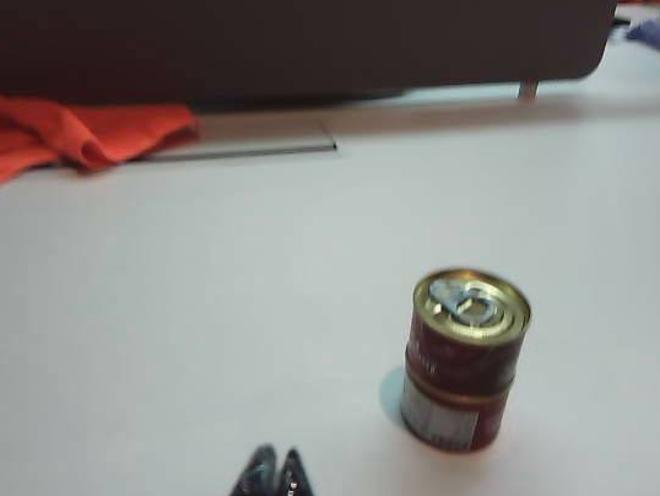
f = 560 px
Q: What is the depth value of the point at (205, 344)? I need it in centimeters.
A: ~34.1 cm.
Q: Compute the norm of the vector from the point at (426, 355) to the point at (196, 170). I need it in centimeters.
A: ~37.0 cm.
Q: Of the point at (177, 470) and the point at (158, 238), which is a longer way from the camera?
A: The point at (158, 238).
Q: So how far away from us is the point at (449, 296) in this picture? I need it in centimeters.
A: ~26.2 cm.
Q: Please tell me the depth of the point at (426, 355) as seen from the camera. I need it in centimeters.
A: ~25.6 cm.
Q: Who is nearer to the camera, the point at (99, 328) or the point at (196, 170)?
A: The point at (99, 328).
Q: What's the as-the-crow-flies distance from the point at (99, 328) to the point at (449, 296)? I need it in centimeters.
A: ~22.1 cm.
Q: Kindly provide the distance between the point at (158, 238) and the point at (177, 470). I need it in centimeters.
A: ~21.9 cm.
